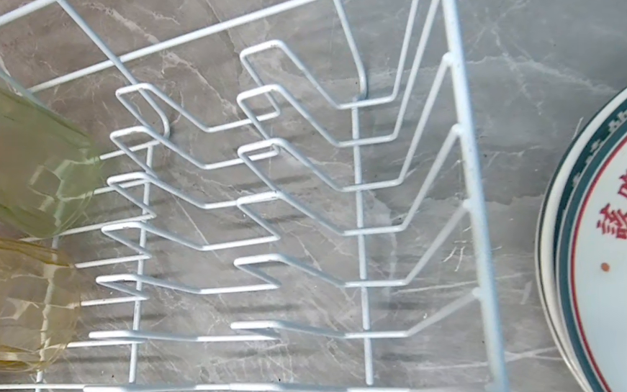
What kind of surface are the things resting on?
A grey marble-patterned surface
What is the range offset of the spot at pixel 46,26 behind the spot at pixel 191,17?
Approximately 6.7 centimeters
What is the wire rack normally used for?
Holding dishes while they dry
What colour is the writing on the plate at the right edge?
Red
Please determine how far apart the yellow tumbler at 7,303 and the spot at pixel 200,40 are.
Approximately 22.5 centimeters
